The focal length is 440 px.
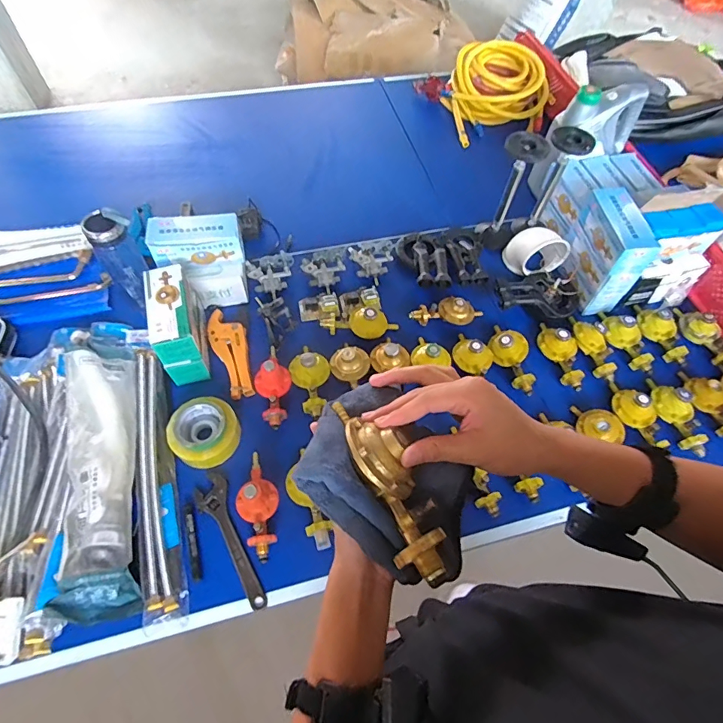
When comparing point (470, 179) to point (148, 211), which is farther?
point (470, 179)

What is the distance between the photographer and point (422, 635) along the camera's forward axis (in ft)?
1.564

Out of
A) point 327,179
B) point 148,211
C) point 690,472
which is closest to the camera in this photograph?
point 690,472

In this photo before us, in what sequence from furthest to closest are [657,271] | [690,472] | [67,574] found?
[657,271] → [67,574] → [690,472]

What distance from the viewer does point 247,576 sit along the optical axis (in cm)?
75.2

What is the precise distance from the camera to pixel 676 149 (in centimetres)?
140.5

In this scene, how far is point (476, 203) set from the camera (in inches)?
51.32

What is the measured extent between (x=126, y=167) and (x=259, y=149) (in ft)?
1.347

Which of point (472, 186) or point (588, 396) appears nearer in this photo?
point (588, 396)

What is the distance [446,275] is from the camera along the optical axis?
1.040 m

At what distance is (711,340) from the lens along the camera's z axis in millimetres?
1035

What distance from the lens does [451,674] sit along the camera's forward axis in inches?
14.90

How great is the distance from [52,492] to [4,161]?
1218 mm

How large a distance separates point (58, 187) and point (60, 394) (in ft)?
2.600

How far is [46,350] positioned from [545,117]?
5.236ft

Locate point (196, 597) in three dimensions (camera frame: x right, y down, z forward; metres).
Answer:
(-0.275, 0.394, 0.738)

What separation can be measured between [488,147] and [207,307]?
1.013m

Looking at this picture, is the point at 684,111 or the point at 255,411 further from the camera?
the point at 684,111

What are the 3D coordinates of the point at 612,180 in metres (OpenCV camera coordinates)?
(0.635, -0.458, 1.123)

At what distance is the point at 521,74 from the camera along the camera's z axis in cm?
149.5

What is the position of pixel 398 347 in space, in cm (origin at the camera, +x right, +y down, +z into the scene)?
(7.9, -3.0, 94.1)

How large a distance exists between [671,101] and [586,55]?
1.165 feet

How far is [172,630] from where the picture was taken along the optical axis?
703 mm
